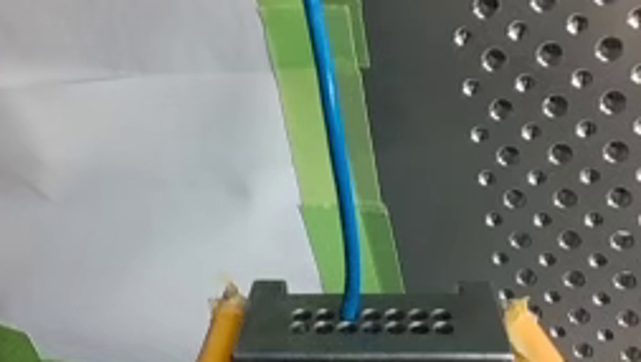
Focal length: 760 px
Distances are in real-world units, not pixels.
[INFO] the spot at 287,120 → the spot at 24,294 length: 0.267 metres.
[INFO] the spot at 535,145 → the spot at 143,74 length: 0.181 metres.
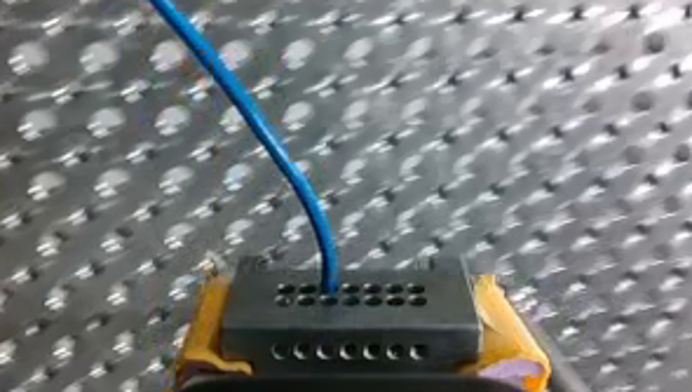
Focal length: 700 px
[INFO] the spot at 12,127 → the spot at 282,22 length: 0.089 metres.
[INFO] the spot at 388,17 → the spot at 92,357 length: 0.157 metres.
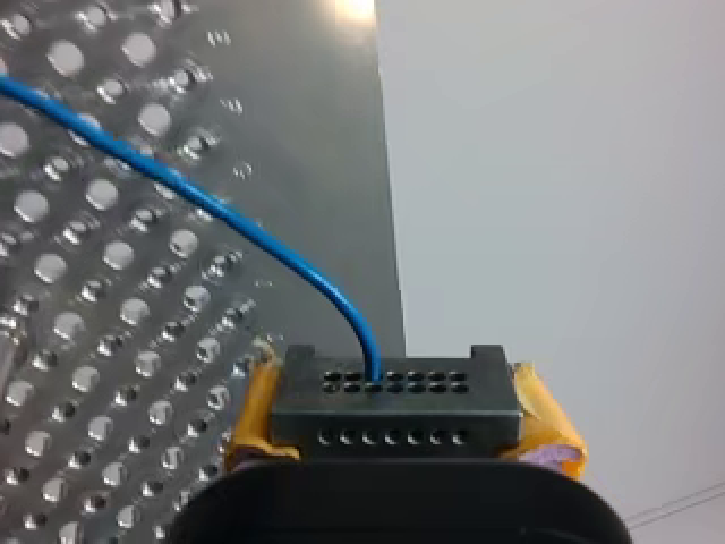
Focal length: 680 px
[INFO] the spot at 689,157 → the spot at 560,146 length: 0.249 metres.
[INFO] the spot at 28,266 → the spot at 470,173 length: 0.812 metres.
